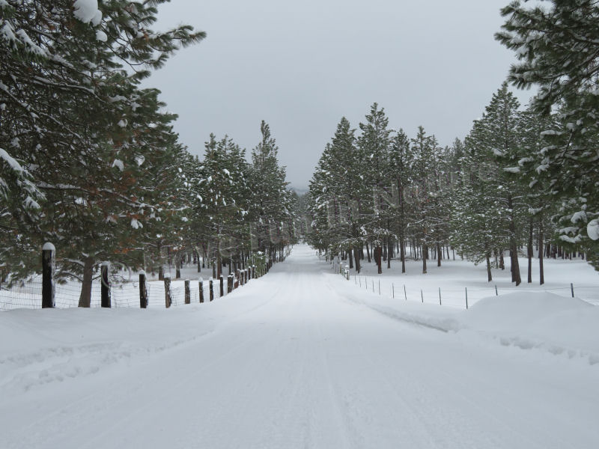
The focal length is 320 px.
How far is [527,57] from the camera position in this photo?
275 inches

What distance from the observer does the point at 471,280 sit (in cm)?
3059

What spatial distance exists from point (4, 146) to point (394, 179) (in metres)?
37.4

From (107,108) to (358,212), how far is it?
33.5 m

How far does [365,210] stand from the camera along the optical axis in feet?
129

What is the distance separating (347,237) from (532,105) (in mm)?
32297

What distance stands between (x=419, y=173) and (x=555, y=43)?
35.4 metres

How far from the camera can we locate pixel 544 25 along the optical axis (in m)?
6.39

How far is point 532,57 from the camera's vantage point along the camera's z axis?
6801mm

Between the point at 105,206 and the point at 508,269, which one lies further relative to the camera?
the point at 508,269

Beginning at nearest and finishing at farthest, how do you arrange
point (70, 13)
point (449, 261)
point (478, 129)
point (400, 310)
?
point (70, 13) < point (400, 310) < point (478, 129) < point (449, 261)

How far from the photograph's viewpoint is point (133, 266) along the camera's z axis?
12.1m

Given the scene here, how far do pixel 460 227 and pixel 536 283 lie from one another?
7454mm

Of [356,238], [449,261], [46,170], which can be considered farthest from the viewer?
[449,261]

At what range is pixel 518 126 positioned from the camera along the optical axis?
26000 mm

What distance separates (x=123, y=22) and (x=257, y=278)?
92.0 ft

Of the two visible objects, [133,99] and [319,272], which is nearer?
[133,99]

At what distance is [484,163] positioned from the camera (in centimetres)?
2656

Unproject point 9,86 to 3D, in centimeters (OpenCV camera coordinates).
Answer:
(-523, -249, 585)

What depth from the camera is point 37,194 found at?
484 cm

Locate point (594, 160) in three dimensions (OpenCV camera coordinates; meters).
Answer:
(5.98, -1.30, 6.59)

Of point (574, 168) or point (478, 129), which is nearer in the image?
point (574, 168)

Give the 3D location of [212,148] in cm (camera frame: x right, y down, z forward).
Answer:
(-1026, -894, 3812)
